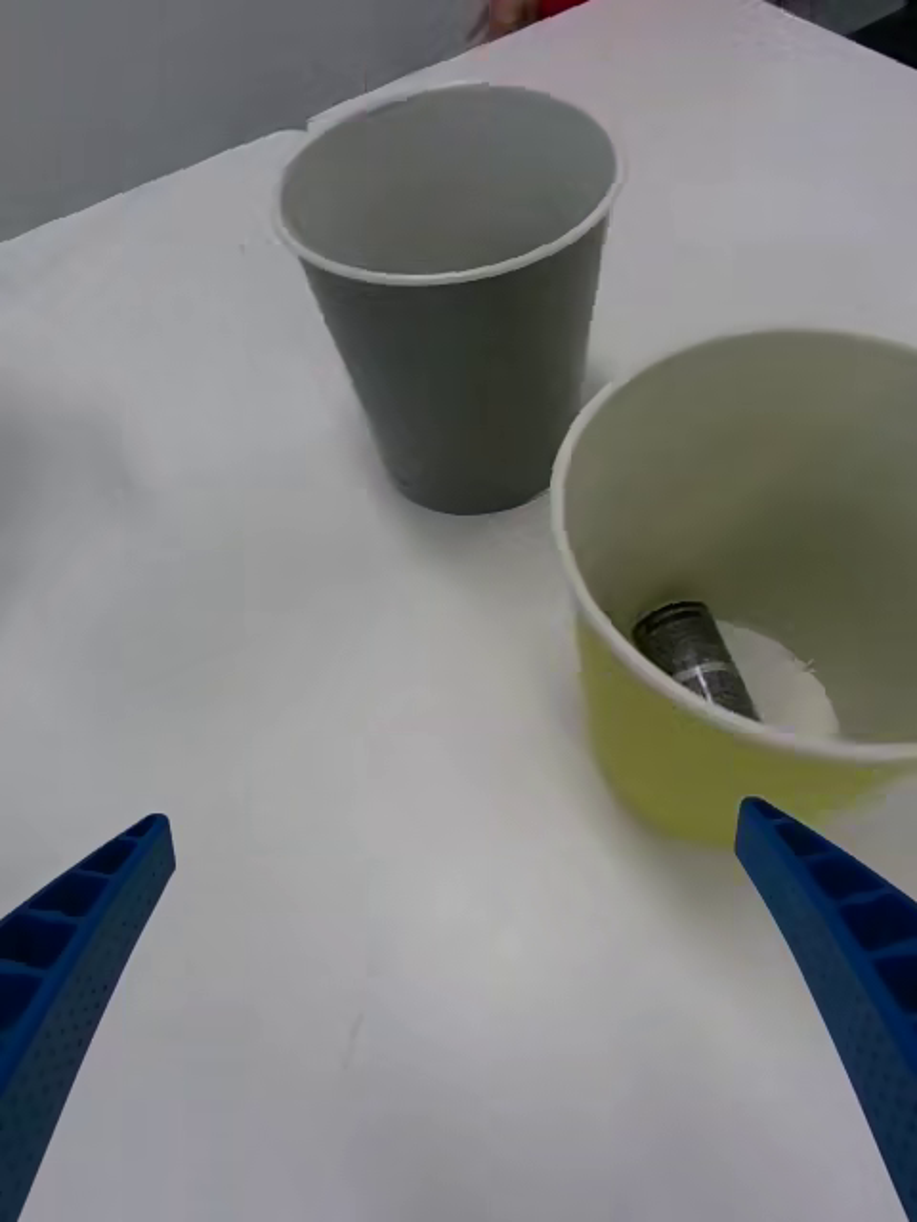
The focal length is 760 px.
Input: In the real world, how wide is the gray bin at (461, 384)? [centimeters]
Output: 17.9 cm.
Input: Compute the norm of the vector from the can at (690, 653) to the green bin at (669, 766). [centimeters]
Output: 12.9 cm.
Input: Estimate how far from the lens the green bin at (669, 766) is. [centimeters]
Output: 32.8 cm.
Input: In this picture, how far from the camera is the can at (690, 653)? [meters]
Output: 0.440 m.
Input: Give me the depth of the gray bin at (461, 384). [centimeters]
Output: 44.7 cm.
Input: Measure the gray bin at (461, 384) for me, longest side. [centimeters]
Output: 26.6 cm.
